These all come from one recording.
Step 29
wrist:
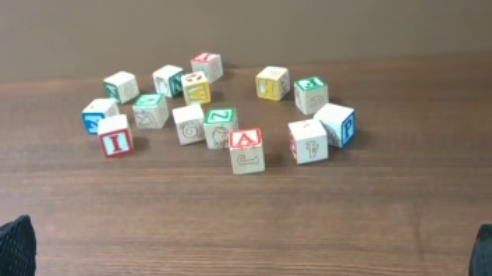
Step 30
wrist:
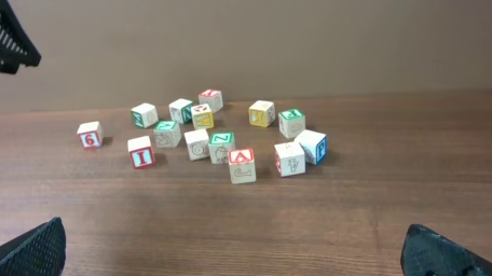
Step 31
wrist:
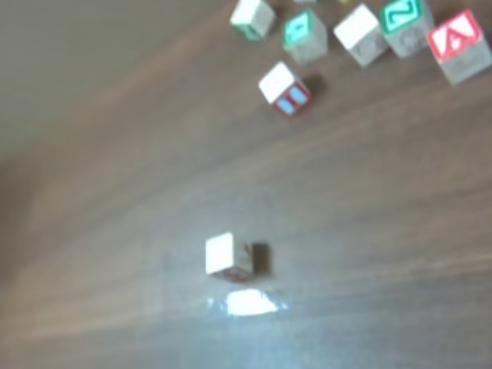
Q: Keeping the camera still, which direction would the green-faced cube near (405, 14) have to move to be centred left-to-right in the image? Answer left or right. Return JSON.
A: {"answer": "left"}
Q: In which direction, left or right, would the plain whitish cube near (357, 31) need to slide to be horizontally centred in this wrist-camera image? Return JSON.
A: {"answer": "left"}
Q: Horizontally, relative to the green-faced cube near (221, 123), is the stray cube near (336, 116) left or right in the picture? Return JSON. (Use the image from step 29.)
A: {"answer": "right"}
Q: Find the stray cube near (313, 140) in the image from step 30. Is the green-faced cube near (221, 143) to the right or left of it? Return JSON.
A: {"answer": "left"}
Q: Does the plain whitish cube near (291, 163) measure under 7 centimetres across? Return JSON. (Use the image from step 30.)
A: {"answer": true}
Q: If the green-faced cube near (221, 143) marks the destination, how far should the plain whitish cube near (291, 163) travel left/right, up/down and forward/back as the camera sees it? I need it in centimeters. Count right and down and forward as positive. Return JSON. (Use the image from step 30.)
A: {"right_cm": -8.5, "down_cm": -1.9, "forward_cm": 4.1}
